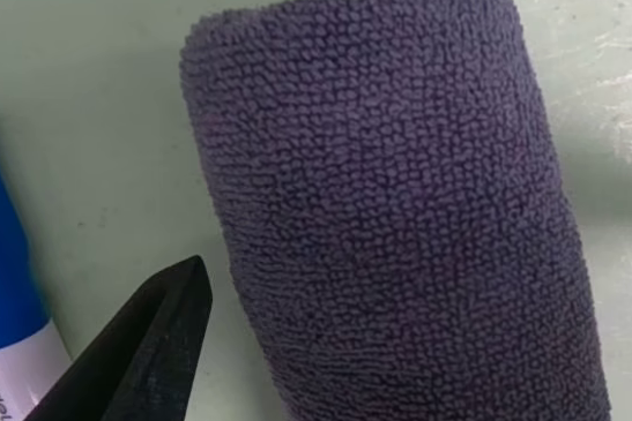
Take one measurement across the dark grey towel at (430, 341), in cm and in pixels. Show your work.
Physical size ~ 5.0 cm
Edge pixels: (275, 384), (590, 299)
Apparent size = sqrt((590 - 275)**2 + (384 - 299)**2) = 326 px
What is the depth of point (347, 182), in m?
0.092
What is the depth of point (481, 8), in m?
0.094
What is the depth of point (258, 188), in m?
0.095
